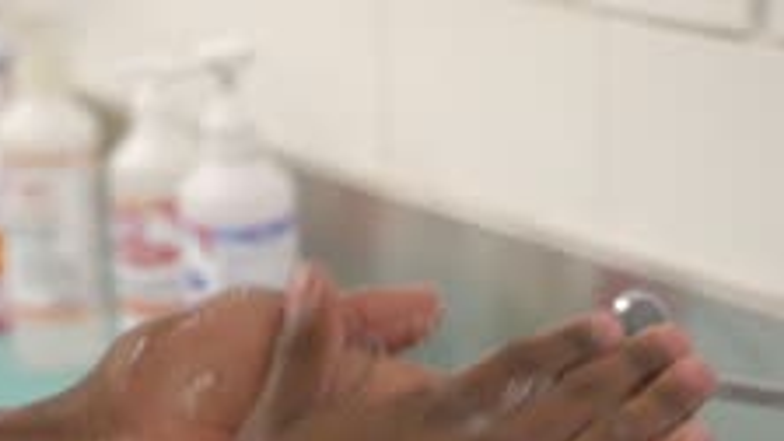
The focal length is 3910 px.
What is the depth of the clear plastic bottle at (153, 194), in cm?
190.5
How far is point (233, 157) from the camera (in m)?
1.856
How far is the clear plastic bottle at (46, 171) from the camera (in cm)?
195.7
